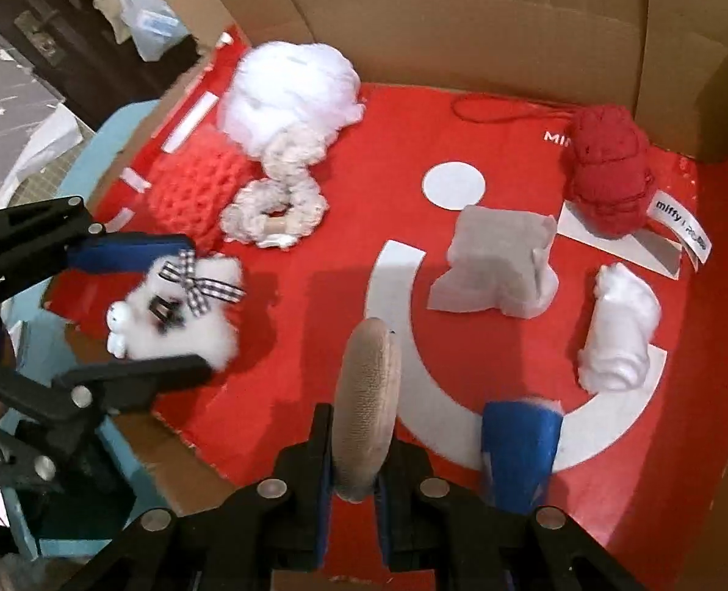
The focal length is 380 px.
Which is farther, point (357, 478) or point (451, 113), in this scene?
point (451, 113)

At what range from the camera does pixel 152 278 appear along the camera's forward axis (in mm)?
138

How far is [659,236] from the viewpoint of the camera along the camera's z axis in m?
0.134

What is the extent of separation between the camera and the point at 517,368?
13.7 centimetres

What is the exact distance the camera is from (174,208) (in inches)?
7.39

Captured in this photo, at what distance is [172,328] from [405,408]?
0.095m

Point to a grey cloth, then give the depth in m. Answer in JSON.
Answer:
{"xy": [499, 263], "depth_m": 0.144}

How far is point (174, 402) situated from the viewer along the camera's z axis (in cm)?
17.0

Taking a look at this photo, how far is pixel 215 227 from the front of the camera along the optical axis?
0.204 metres

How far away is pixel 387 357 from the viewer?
0.088 metres

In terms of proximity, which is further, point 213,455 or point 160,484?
point 213,455

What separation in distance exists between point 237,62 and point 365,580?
0.338 metres

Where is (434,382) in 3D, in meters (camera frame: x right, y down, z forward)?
(0.028, 0.034, 0.145)

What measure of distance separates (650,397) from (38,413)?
21.9cm

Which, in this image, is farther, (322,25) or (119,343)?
(322,25)

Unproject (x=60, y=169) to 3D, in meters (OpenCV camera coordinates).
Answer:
(-0.939, -0.416, 0.848)

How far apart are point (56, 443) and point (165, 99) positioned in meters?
0.235

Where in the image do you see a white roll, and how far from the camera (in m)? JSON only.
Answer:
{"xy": [622, 325], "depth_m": 0.110}

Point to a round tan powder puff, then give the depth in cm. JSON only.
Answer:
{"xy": [368, 399], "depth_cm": 8.4}

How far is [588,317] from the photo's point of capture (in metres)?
0.135
